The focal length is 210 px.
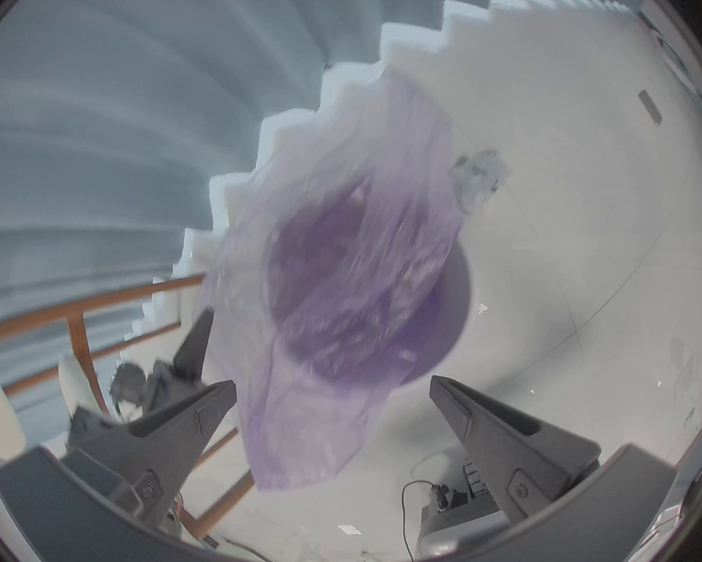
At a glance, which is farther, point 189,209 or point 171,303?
point 171,303

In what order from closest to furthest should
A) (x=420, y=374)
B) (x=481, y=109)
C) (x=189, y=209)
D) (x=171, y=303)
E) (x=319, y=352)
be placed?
(x=420, y=374)
(x=319, y=352)
(x=481, y=109)
(x=189, y=209)
(x=171, y=303)

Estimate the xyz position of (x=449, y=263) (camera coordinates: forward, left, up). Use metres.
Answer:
(0.193, -0.093, 0.016)

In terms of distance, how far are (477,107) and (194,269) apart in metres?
0.869

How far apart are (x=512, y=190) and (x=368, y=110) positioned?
345 mm

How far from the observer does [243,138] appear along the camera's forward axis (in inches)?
15.15

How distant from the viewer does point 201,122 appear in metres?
0.270

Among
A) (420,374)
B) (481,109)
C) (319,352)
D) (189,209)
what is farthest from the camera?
(189,209)

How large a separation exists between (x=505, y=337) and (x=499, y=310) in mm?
65

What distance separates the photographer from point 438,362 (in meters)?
0.193

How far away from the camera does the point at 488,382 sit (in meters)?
0.412

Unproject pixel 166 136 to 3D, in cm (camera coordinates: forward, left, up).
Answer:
(24.2, 31.0, 24.8)

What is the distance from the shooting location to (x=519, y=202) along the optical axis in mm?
353

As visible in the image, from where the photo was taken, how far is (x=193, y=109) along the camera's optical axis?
0.241m

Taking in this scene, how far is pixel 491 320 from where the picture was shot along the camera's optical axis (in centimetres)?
39.6

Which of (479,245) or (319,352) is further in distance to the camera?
(479,245)

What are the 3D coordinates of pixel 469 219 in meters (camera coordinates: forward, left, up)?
(0.385, -0.233, 0.120)

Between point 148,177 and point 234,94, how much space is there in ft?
0.793

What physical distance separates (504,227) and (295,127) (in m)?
0.506

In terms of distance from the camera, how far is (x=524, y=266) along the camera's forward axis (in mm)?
367

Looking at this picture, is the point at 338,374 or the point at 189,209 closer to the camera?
the point at 338,374

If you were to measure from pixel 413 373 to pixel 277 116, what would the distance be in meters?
0.591

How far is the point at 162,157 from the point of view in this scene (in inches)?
12.37
